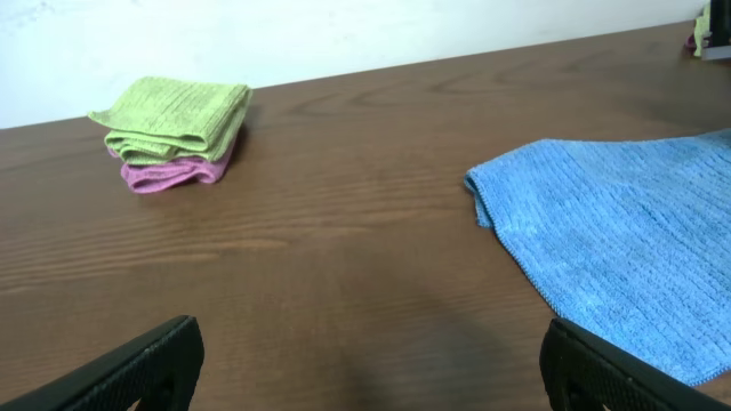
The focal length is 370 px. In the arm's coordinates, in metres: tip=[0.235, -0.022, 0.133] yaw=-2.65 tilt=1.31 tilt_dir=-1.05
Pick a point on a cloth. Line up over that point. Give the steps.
Cloth: at (174, 119)
Where the gripper would land: below the picture
Error right in the picture ≈ -0.216 m
Error up in the picture ≈ 0.306 m
Picture right, in the arm's axes = (cos(yaw), sin(yaw)) = (cos(-2.65), sin(-2.65)) = (-0.882, -0.472)
Picture up, in the arm's axes = (-sin(yaw), cos(yaw)) = (0.472, -0.882)
Move = error right × picture right + error up × picture up = -0.216 × (-0.882, -0.472) + 0.306 × (0.472, -0.882) = (0.335, -0.168) m
New position = tip + move = (0.235, -0.022) + (0.335, -0.168) = (0.570, -0.190) m
Length of the move = √(0.335² + (-0.168)²) = 0.375 m
Lined up to begin with (within 0.02 m)? 0.375 ≥ 0.02, so no
